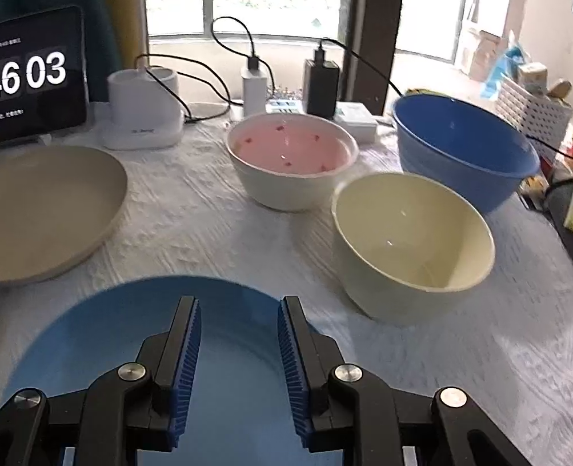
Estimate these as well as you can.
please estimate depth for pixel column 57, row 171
12.6in.
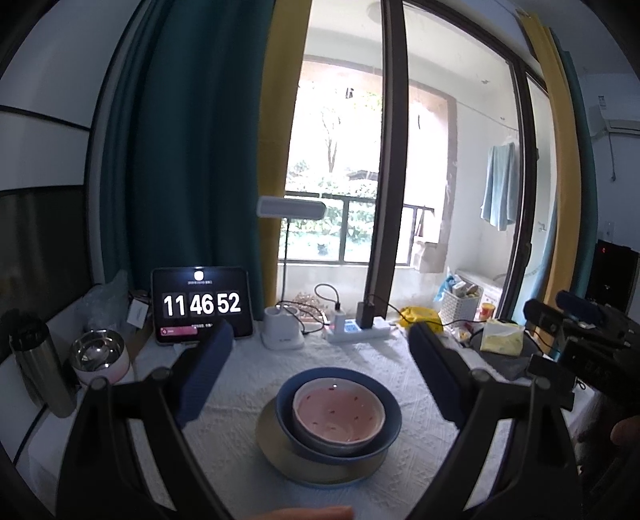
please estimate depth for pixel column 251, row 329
22.5in.
